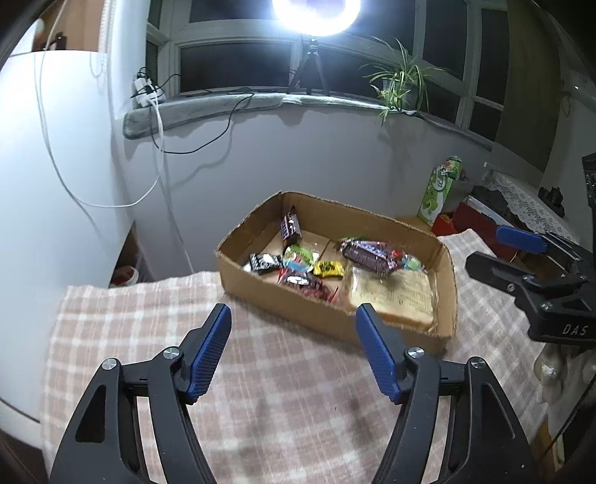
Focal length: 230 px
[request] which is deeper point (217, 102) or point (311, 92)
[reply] point (311, 92)
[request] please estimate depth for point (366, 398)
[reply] 179 mm
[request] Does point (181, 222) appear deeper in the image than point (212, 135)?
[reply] yes
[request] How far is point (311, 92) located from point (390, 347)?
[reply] 706 mm
